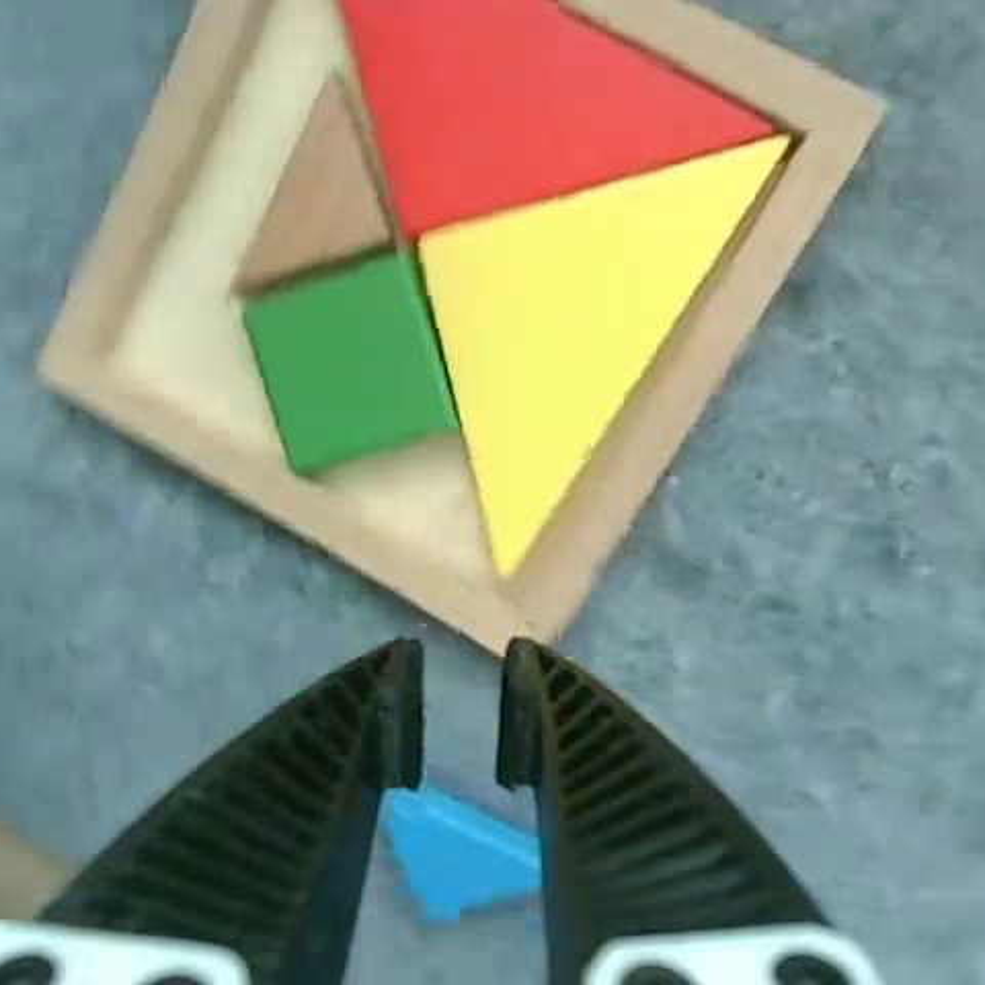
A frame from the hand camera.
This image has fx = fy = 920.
Operator: The green square @ (347, 360) width? Answer in cm.
Robot: 3.4
Operator: How far from the red triangle @ (542, 105) is the brown triangle @ (327, 206)? Answer in cm.
Robot: 4.3
Operator: What's the z-distance of the brown triangle @ (327, 206) from the camera? Answer in cm.
Robot: 17.3
